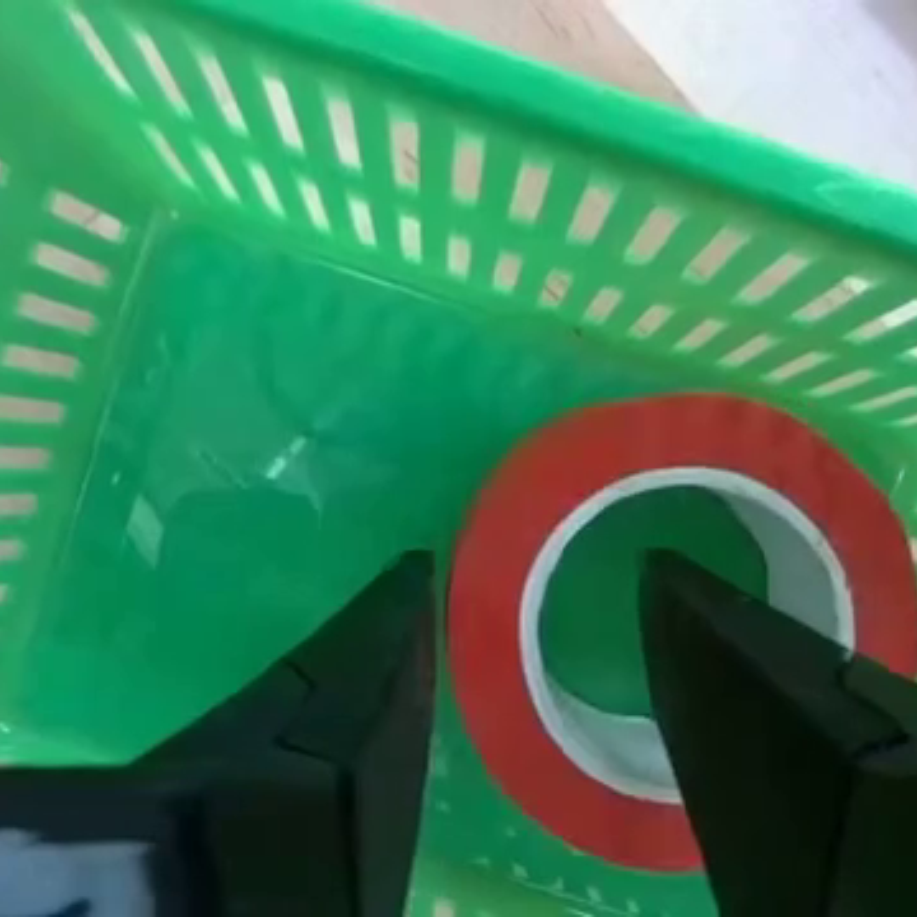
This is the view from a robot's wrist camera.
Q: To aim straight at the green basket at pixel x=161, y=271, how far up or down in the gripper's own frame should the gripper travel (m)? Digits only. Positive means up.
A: +0.037
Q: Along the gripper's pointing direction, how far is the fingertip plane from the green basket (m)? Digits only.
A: 0.037
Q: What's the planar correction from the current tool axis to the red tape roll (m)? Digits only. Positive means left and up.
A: -0.021, +0.019
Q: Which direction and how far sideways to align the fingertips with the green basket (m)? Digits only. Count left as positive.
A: +0.061
